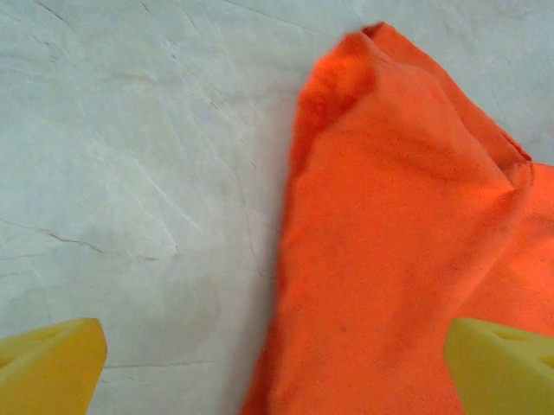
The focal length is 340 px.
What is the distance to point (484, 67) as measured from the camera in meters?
0.311

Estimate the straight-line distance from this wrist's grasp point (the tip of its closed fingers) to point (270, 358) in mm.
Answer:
97

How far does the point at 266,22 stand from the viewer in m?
0.207

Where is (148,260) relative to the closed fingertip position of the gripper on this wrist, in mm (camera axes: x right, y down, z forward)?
(-59, -11, 68)

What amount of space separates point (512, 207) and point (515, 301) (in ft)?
0.251

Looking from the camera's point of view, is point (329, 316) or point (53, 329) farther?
point (329, 316)

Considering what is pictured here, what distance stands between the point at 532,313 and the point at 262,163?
10.12 inches

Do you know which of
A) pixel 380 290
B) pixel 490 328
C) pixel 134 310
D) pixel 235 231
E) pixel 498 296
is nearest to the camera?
pixel 490 328

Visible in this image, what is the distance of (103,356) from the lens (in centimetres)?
9.5

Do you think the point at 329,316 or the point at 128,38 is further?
the point at 329,316

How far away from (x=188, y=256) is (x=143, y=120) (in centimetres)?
7.1

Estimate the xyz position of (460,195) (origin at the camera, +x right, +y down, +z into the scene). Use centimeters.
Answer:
(13.6, -0.9, 24.3)

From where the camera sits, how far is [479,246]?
0.245m

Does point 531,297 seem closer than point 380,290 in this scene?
No

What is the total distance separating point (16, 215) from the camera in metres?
0.139

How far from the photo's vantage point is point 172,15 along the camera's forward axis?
18.0 cm

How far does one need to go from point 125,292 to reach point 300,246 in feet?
0.308

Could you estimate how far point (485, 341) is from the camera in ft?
0.254

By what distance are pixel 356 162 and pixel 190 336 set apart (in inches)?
5.40

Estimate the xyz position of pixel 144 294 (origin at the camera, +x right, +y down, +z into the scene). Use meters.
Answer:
(-0.060, 0.040, 0.158)

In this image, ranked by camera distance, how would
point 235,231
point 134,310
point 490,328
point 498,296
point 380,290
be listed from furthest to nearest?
point 498,296 → point 380,290 → point 235,231 → point 134,310 → point 490,328

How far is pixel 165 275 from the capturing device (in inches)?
6.43

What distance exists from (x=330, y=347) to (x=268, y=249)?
0.067 meters

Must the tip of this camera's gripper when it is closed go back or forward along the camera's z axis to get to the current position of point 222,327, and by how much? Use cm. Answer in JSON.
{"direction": "forward", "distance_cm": 8.0}

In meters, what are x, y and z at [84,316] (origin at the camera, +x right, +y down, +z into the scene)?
(-0.081, 0.047, 0.146)

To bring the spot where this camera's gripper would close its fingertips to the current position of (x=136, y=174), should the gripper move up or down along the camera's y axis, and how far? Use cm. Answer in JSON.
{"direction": "up", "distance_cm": 5.2}

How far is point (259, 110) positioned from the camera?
0.197 meters
